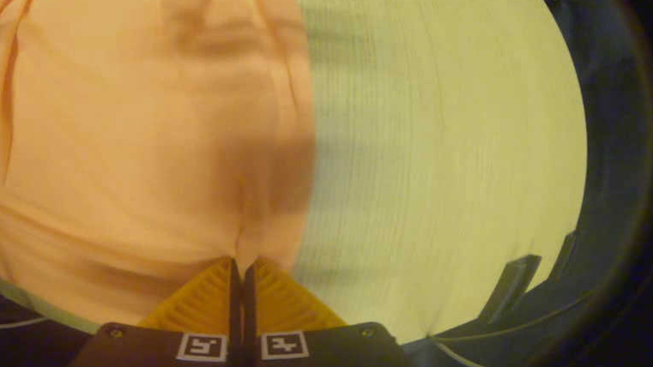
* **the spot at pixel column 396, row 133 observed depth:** 14.9 cm
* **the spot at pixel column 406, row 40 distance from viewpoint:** 15.0 cm
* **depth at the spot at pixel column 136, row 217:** 11.1 cm
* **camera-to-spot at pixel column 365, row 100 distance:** 14.2 cm
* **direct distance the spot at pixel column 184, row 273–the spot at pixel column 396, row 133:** 14.2 cm
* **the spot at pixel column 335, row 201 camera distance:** 14.2 cm
